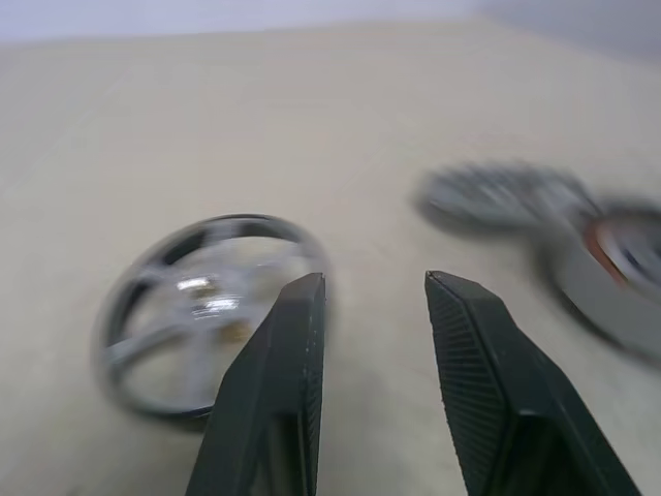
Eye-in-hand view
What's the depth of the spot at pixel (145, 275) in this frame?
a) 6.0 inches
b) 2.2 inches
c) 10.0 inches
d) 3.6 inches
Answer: a)
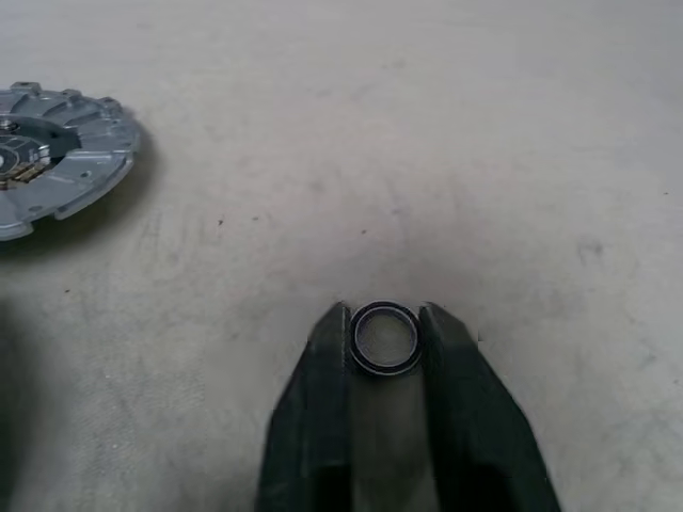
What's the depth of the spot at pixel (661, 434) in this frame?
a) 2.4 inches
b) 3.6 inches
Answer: b)
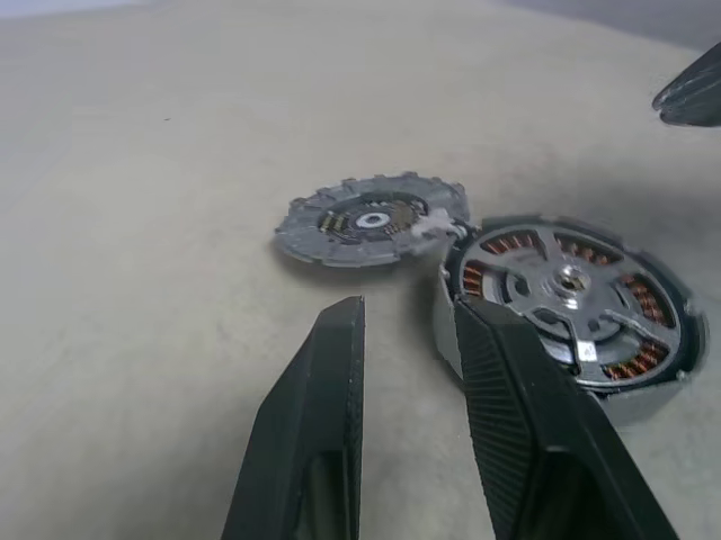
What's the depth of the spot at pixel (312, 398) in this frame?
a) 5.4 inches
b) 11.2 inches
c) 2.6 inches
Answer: c)
